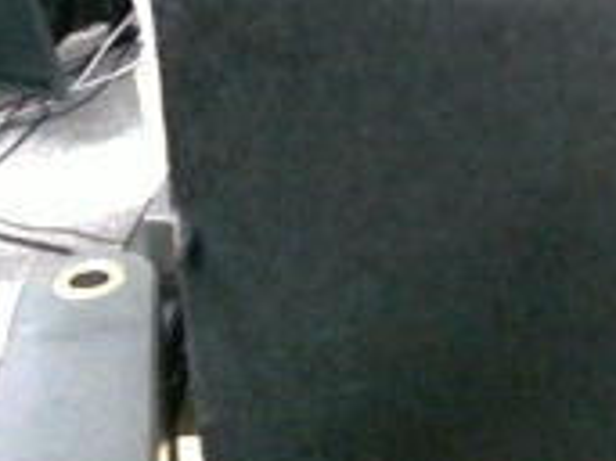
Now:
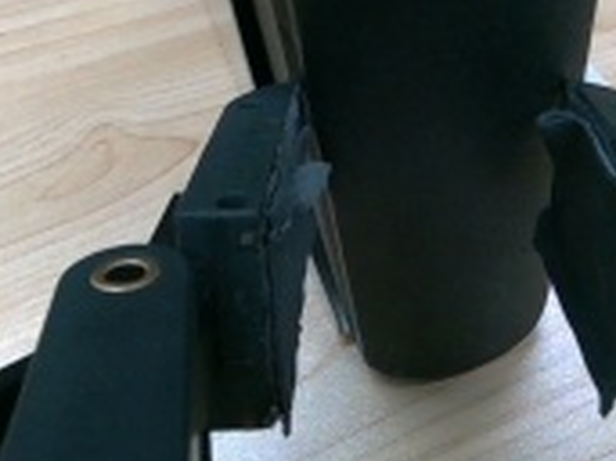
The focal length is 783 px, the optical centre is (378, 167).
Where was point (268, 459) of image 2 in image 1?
out of view
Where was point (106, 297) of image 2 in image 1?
on the gripper
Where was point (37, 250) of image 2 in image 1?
out of view
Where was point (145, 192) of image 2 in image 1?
out of view
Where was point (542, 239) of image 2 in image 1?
out of view
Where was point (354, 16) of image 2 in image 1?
out of view
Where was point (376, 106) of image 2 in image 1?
out of view
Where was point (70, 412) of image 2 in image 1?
on the gripper
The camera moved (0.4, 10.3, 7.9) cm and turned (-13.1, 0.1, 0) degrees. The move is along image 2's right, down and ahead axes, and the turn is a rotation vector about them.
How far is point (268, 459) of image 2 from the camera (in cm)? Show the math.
Match in image 1: out of view, so can't triangulate
Depth by eye ≈ 13.6 cm
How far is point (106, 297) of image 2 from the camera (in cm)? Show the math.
Match in image 1: it moves with the camera, so can't triangulate
Depth by eye ≈ 6.9 cm
